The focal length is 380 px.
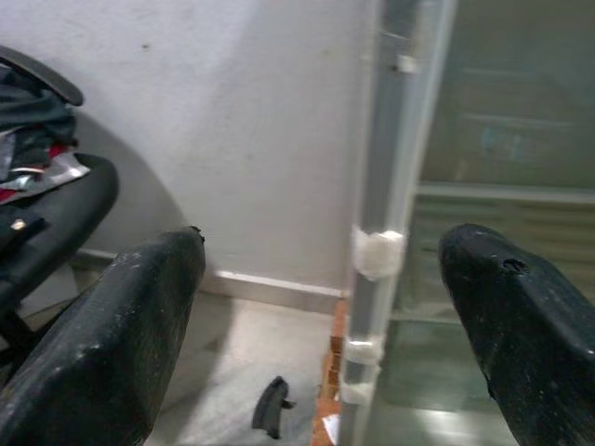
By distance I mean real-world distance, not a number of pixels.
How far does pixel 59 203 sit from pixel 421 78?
2.130 feet

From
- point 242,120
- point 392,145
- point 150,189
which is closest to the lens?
point 392,145

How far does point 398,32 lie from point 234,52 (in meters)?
0.566

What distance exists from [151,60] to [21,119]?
244 millimetres

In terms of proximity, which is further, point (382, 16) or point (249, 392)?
point (249, 392)

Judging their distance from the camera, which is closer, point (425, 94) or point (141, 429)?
point (141, 429)

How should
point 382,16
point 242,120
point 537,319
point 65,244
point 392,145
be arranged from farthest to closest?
point 242,120 > point 65,244 > point 392,145 > point 382,16 > point 537,319

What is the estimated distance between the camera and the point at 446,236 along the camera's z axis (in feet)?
0.325

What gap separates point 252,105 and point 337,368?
56.2 centimetres

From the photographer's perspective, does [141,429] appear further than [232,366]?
No

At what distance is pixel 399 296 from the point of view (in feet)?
1.449

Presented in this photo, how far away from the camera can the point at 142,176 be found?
884mm

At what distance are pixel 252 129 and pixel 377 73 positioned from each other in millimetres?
597

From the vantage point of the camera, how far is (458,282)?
9.1 cm

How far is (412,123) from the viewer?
0.212 m

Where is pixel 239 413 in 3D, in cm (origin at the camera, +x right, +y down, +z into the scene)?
(-13.5, 41.8, 83.0)

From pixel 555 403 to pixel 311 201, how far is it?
2.536ft

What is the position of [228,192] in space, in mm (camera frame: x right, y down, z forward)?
(-165, -68, 862)

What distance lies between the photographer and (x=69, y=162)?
0.691m

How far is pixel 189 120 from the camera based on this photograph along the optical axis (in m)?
0.780

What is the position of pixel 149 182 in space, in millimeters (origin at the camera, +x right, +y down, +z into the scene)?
(-357, -95, 891)

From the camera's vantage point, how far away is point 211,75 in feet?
2.341

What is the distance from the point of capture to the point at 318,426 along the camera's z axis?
24.55 inches
